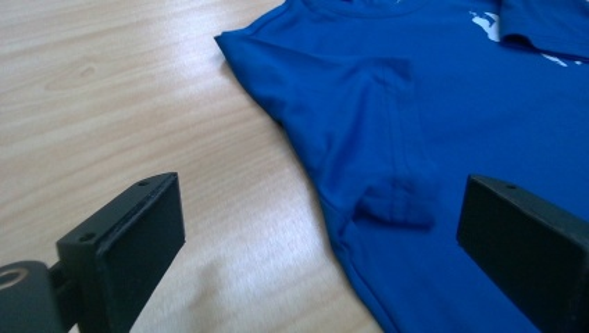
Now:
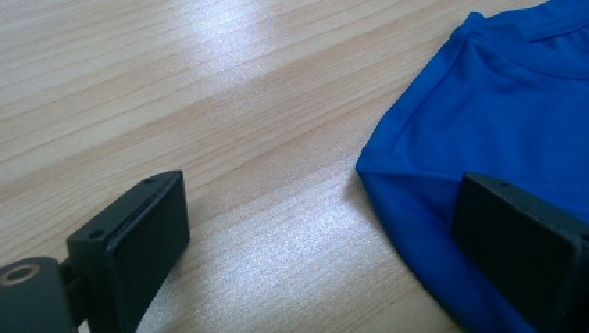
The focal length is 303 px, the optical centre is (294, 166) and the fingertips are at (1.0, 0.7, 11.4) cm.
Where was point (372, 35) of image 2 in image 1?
out of view
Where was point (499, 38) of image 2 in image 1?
out of view
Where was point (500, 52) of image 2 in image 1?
[313, 0]
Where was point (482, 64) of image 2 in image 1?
[304, 7]
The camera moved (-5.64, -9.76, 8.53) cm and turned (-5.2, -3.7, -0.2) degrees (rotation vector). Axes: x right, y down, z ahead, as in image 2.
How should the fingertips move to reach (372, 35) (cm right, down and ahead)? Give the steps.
In image 1: out of view, so can't triangulate
Depth by eye ≈ 14.5 cm
Right of the camera = (x - centre x) × depth / focal length = (372 - 294) × 14.5 / 303 = 3.7 cm
Down from the camera = (y - centre y) × depth / focal length = (35 - 166) × 14.5 / 303 = -6.3 cm
From the fingertips = (right, down, depth) - fingertips = (3.7, -6.3, 14.5) - (1.0, 0.7, 11.4) = (2.7, -7.0, 3.1) cm
Between the fingers? no
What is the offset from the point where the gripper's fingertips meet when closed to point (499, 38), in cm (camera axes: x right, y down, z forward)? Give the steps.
In image 1: out of view, so can't triangulate
Depth by eye ≈ 13.2 cm
Right of the camera = (x - centre x) × depth / focal length = (499 - 294) × 13.2 / 303 = 8.9 cm
Down from the camera = (y - centre y) × depth / focal length = (38 - 166) × 13.2 / 303 = -5.6 cm
From the fingertips = (right, down, depth) - fingertips = (8.9, -5.6, 13.2) - (1.0, 0.7, 11.4) = (7.9, -6.3, 1.8) cm
Between the fingers? no
